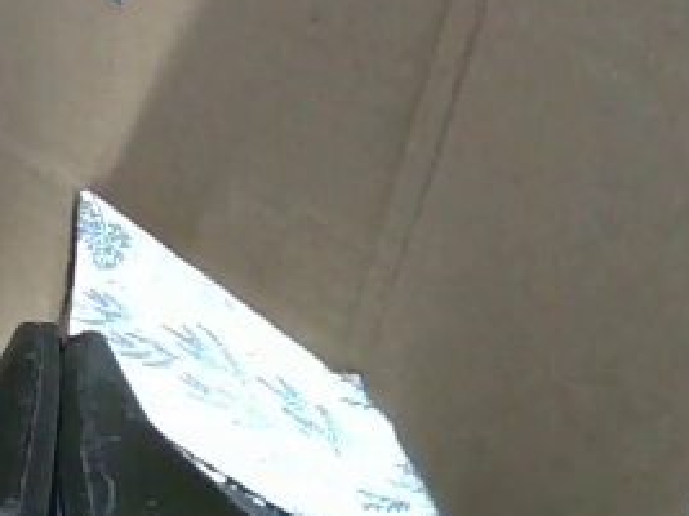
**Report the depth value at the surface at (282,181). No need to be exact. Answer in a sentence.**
That's 17 centimetres.

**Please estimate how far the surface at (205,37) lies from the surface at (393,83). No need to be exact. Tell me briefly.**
Straight line: 3 centimetres.

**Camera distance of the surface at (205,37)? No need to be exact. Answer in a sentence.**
The camera is 16 centimetres from the surface at (205,37).

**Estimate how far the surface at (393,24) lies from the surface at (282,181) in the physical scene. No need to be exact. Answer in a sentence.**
My estimate is 3 centimetres.

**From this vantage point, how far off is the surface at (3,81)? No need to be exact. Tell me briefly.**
Looks like 18 centimetres.

